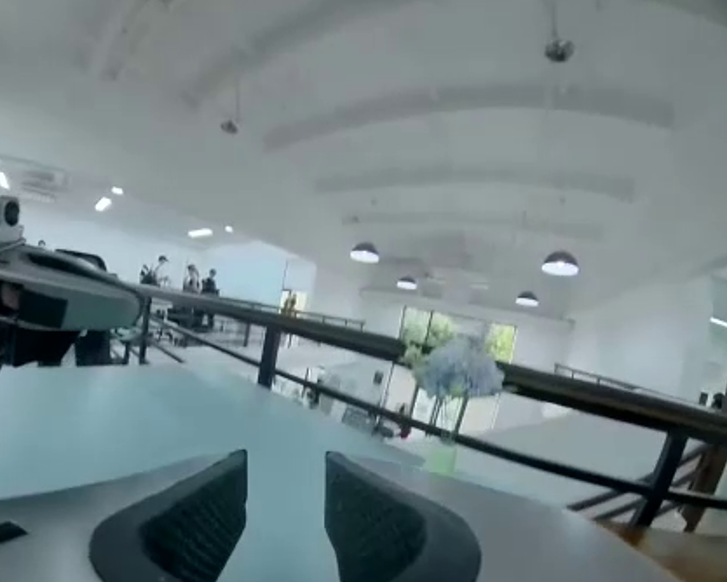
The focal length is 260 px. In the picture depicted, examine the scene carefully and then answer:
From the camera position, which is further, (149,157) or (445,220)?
(445,220)

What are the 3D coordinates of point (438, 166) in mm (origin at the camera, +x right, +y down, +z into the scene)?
(1153, -1831, 3888)

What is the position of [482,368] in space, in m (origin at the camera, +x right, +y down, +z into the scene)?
(0.166, 0.101, 0.354)

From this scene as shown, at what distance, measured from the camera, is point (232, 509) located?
2.88 inches

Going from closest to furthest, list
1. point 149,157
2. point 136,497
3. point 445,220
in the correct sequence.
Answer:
point 136,497, point 149,157, point 445,220

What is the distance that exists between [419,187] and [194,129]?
3.478m

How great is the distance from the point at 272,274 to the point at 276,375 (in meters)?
4.537

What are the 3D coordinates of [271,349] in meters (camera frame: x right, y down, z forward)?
(-0.367, 0.234, 0.996)

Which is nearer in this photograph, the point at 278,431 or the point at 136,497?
the point at 136,497

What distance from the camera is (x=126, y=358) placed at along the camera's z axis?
4.156ft

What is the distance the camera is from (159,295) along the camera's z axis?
1475mm

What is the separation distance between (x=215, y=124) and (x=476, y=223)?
4.648 metres

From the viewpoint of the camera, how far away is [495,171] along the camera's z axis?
12.130 feet

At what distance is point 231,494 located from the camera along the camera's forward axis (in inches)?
2.91

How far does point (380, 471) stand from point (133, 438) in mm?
523

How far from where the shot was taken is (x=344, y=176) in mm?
4503

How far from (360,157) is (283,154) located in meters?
1.232

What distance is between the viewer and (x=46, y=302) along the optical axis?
0.076m

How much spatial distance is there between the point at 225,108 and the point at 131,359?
3292 mm

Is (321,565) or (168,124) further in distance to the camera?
(168,124)

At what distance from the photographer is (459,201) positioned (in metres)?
4.562

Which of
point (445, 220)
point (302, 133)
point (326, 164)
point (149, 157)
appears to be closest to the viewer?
point (149, 157)

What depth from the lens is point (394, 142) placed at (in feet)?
11.661
